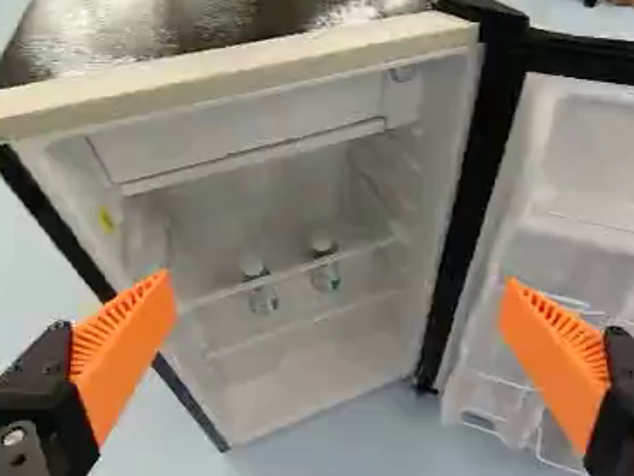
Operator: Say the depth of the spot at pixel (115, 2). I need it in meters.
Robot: 0.463 metres
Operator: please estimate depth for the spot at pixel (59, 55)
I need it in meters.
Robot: 0.376 metres
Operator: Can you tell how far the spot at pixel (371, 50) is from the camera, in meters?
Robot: 0.356 metres
